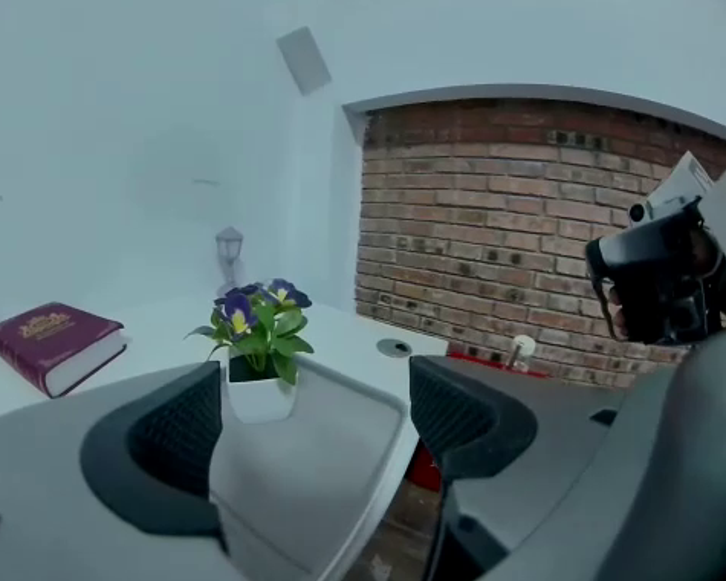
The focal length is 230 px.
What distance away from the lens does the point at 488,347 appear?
0.798 meters

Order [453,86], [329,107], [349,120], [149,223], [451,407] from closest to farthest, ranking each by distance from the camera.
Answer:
[451,407] → [149,223] → [453,86] → [329,107] → [349,120]

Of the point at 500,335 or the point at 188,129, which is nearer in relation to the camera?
the point at 188,129

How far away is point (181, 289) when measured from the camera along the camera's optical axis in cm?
46.5

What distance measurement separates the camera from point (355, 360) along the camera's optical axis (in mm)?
383

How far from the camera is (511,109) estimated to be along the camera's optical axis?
0.569 meters

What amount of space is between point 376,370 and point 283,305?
0.213 meters

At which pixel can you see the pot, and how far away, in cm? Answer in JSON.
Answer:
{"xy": [260, 390], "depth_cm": 19.5}

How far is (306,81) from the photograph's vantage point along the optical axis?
1.950 ft

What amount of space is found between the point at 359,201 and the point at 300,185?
24.8 cm

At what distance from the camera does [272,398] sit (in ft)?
0.673

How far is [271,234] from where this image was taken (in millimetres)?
693

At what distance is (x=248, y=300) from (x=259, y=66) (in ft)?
2.498

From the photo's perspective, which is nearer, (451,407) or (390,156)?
(451,407)

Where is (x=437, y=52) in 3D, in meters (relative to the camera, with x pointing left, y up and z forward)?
(-0.271, 0.700, 0.482)

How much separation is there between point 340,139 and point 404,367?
2.382 feet

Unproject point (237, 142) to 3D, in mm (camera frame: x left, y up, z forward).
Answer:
(338, 405, 492)

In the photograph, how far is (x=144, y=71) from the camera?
0.689 feet
